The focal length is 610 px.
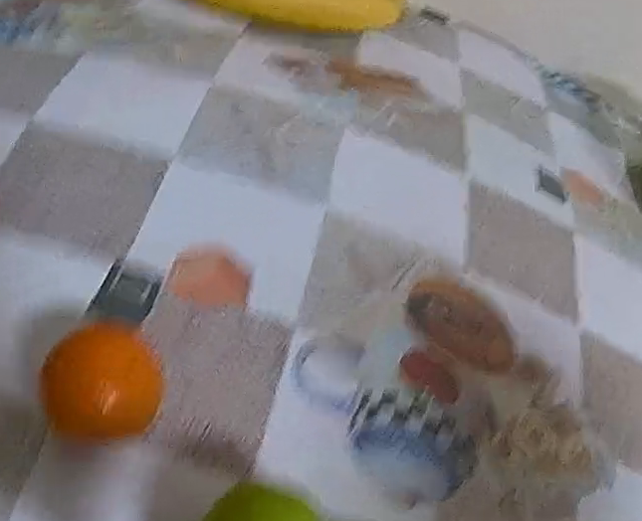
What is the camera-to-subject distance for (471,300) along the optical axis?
0.857ft

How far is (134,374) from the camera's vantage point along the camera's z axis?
0.542 ft

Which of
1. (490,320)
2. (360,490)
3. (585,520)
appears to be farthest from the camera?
(490,320)

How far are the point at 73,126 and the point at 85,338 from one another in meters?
0.130

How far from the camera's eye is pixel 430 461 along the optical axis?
0.210m

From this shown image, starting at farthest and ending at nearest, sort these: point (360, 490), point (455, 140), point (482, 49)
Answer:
point (482, 49) > point (455, 140) > point (360, 490)

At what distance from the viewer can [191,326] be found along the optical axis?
0.210m

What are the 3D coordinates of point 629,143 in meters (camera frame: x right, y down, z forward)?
(0.240, -0.101, 0.425)

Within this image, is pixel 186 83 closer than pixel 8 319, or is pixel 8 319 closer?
pixel 8 319

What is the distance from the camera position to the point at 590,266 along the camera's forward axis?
1.012 ft

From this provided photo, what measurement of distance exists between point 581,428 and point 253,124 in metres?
0.198

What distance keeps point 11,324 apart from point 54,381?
4.7 cm

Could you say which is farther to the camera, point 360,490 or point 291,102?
point 291,102

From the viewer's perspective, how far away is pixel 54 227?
0.218 meters

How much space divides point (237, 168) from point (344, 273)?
0.066 m

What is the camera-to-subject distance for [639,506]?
0.232m

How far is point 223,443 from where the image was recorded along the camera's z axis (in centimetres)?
18.9

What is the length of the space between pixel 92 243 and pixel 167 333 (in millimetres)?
48

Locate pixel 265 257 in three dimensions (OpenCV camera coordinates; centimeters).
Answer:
(-2.1, -0.1, 23.9)

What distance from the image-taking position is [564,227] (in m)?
0.320

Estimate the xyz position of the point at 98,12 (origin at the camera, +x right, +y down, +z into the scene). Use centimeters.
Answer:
(-11.5, -14.9, 31.8)

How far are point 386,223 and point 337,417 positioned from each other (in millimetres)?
97

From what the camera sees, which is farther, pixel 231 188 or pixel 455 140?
pixel 455 140
